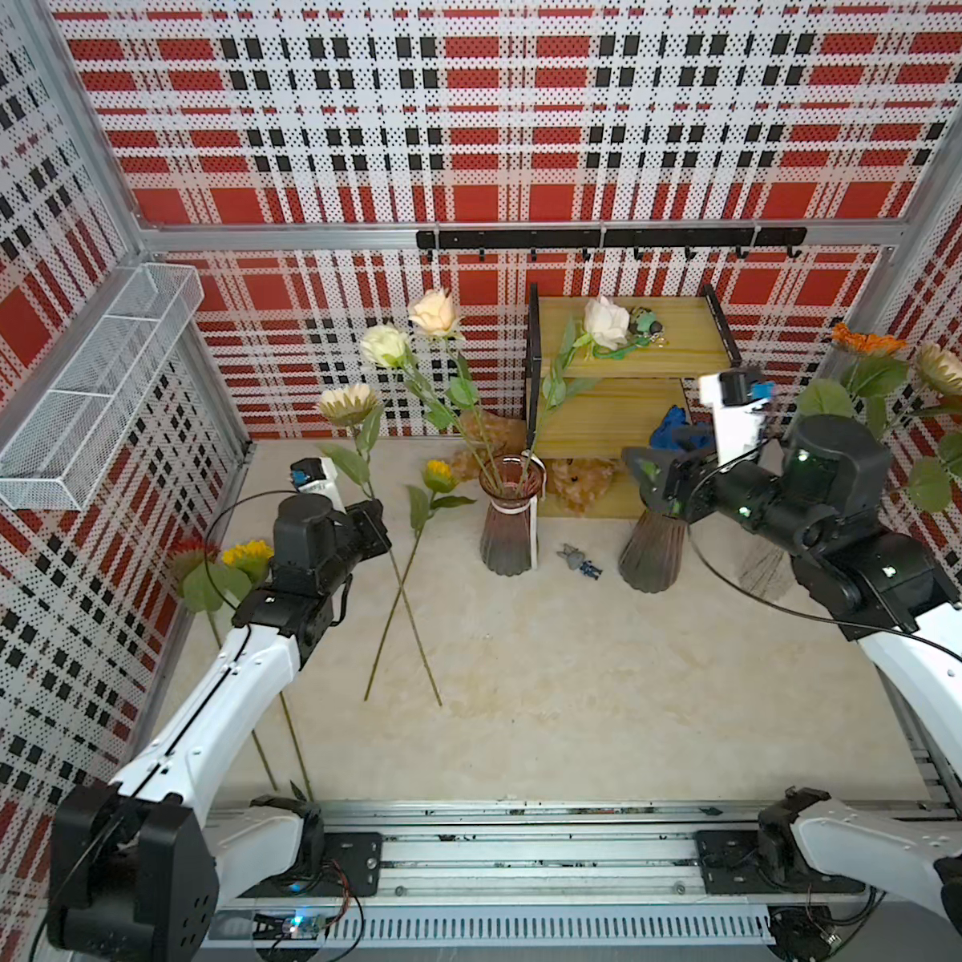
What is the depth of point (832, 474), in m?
0.45
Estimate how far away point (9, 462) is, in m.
0.65
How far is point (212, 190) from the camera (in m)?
0.88
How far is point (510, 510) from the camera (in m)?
0.91
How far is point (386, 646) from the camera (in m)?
0.95
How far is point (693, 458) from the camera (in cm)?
55.1
